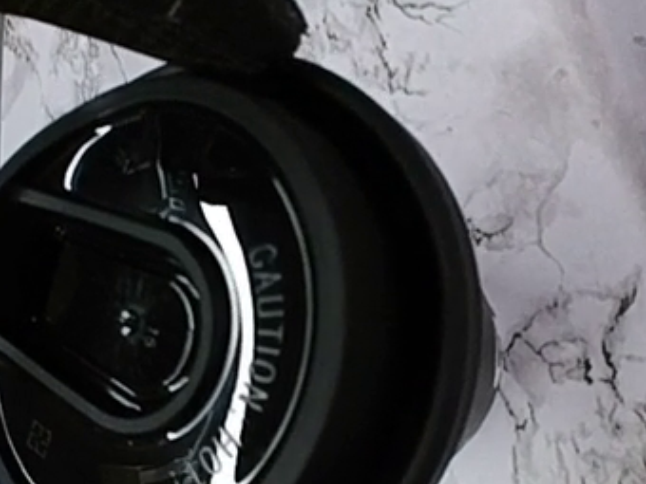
Depth ordering question: the point at [544, 38] in front of the point at [38, 435] relative to the camera? Yes or no? no
Where along the depth axis is the point at [506, 204], counting from the camera? (in cm) 18.8 cm
What's the range from the camera to the point at [111, 61]? (in cm) 27.4 cm
Estimate how far from the lens the point at [213, 27] is. (in cm) 7.9 cm
Find the distance between the point at [350, 401] and the camera. (in cm) 7.1 cm
Tell me the distance from the camera to the point at [190, 437]. (in cm) 7.5 cm
